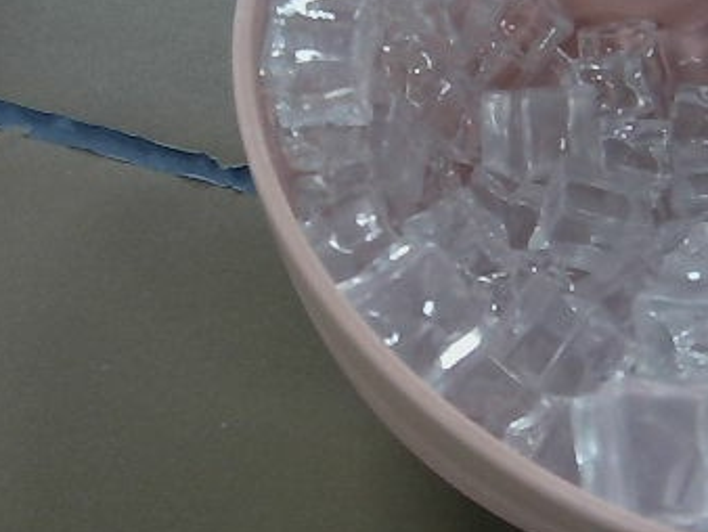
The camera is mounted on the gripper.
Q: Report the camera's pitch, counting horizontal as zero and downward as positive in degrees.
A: 60
